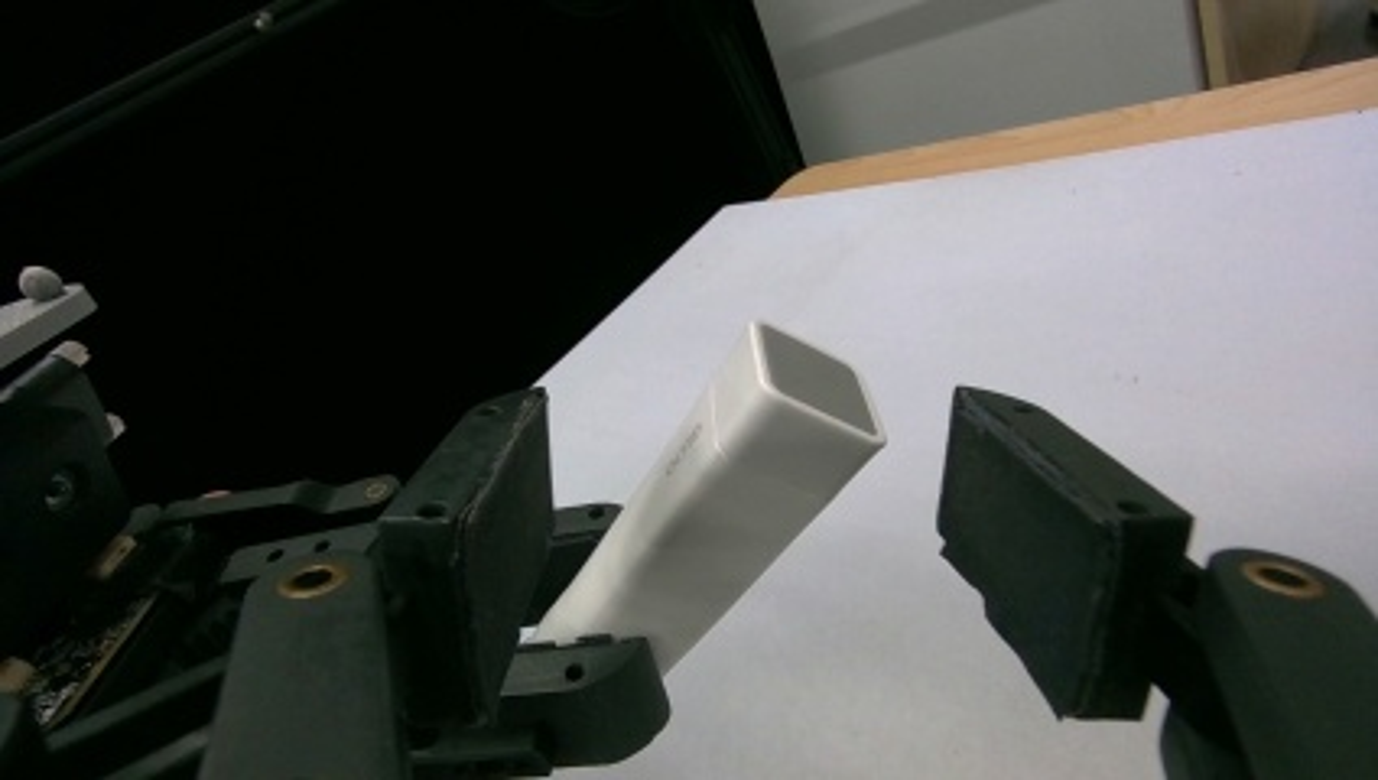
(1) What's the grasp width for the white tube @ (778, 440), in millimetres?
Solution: 21mm
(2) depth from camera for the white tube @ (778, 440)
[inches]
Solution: 3.5in
